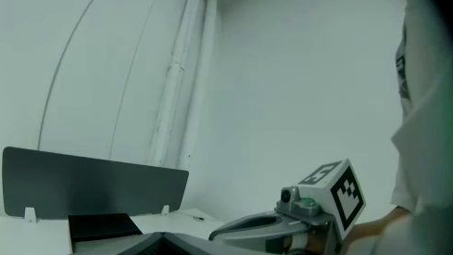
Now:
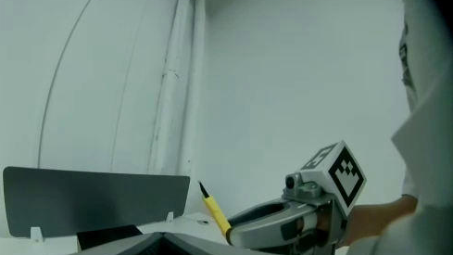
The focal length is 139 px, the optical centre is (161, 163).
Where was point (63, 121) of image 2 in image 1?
[65, 108]
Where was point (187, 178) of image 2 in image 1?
[186, 173]
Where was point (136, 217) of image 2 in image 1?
[131, 206]
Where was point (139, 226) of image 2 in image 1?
[133, 217]
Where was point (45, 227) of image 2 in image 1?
[40, 209]
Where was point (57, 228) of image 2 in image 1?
[52, 211]
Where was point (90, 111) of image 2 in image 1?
[92, 99]
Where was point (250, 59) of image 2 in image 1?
[259, 58]
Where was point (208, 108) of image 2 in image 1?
[214, 104]
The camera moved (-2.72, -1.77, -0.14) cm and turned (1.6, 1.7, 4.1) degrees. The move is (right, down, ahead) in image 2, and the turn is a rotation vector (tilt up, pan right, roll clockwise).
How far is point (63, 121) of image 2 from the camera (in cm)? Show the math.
In image 1: (65, 108)
Lens distortion: too large to triangulate
Depth by eye ≈ 46.8 cm
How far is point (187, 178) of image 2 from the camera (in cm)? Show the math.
In image 1: (186, 173)
Lens distortion: small
Corrected for the turn = (186, 173) rotated by (-1.6, -1.7, -4.1) degrees = (183, 175)
Parallax in x = 183 − 187 = -4 px, too small to triangulate
Depth by eye ≈ 75.9 cm
